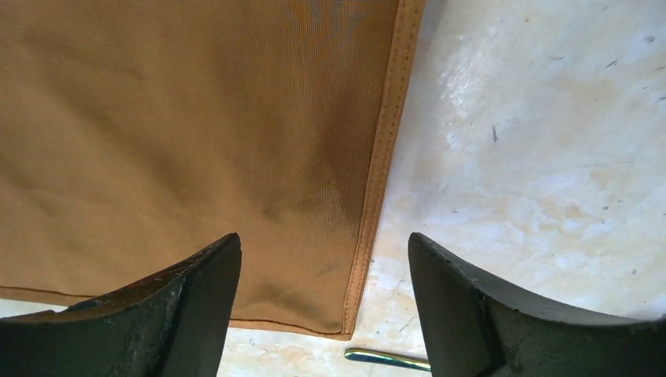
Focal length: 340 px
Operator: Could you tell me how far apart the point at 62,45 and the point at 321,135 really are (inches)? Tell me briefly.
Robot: Around 4.1 inches.
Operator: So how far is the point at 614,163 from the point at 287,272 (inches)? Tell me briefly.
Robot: The distance is about 6.3 inches.
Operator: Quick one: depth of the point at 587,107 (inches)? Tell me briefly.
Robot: It's roughly 5.0 inches from the lens.
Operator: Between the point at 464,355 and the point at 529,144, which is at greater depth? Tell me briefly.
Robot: The farther one is the point at 529,144.
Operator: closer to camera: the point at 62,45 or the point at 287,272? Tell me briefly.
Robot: The point at 62,45, I think.
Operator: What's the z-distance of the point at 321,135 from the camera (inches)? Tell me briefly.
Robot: About 5.5 inches from the camera.
